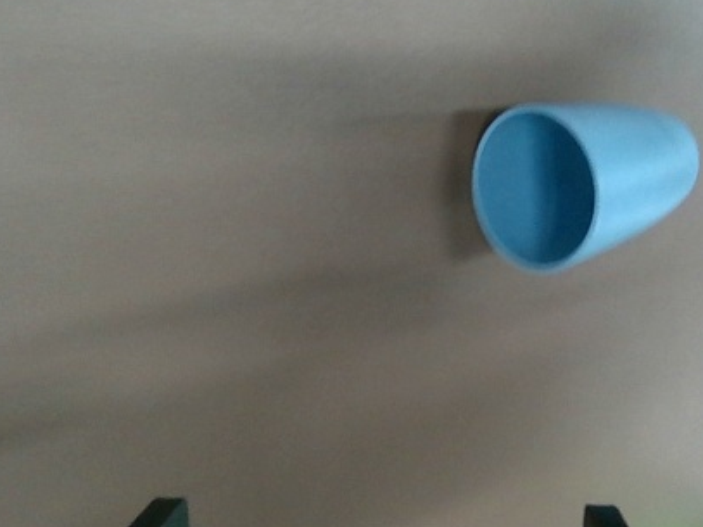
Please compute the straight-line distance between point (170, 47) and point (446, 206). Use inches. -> 5.7 in
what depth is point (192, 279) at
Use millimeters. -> 277 mm
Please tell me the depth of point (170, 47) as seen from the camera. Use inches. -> 9.9 in
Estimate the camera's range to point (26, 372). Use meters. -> 0.257 m
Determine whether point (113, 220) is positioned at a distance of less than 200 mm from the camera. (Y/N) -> N
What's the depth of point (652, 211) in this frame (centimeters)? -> 30.6 cm
